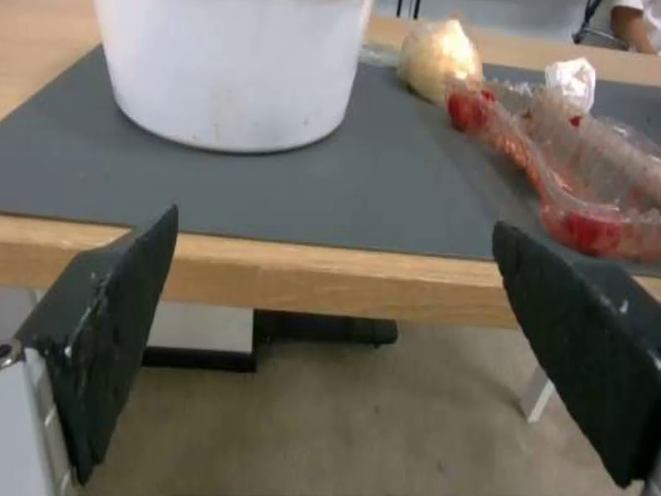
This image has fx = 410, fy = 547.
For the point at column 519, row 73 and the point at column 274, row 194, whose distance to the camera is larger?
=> The point at column 519, row 73.
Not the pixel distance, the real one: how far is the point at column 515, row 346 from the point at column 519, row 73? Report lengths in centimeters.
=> 107.2 cm.
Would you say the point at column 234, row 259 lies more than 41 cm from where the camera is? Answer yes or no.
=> No.
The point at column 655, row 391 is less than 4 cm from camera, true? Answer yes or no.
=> No.
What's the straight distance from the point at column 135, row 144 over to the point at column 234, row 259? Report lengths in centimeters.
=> 11.4 cm.
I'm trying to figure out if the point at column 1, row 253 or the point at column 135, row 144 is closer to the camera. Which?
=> The point at column 1, row 253.
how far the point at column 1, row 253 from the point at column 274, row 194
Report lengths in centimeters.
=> 14.2 cm.
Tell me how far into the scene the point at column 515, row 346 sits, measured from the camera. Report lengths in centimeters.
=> 148.4 cm.
